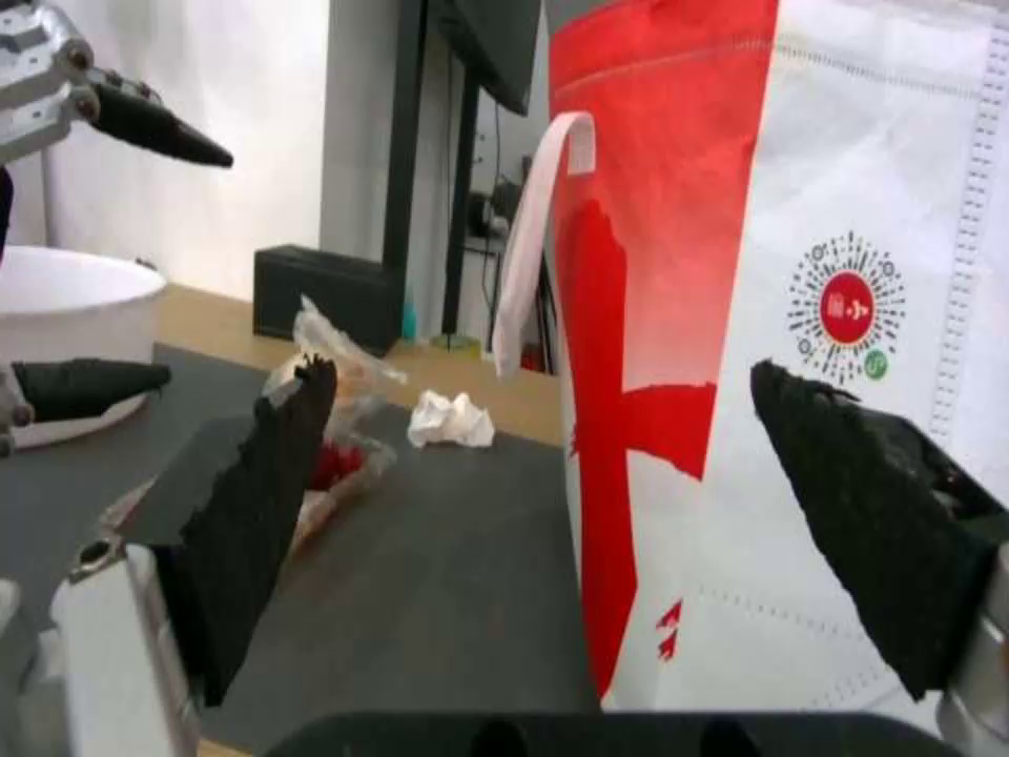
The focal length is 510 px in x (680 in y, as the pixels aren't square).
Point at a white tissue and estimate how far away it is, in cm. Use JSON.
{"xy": [457, 422], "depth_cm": 56.2}
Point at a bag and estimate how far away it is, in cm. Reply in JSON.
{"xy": [789, 201], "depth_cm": 20.8}
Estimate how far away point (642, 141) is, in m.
0.239
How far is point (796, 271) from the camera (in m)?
0.209
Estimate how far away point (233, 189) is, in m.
0.907
